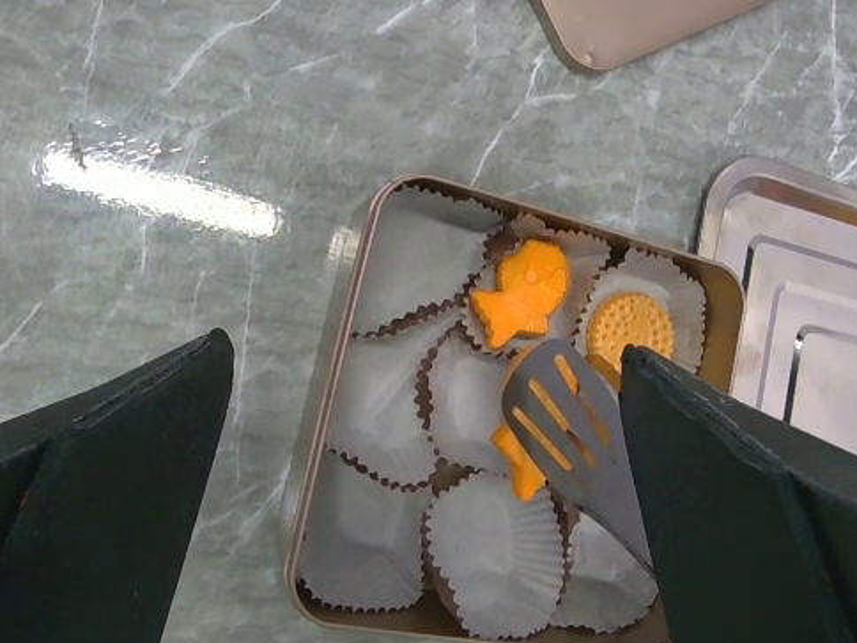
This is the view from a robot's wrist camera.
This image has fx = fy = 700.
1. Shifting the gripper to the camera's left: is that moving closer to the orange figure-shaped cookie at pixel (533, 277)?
no
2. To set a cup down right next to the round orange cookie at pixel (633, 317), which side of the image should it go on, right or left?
right
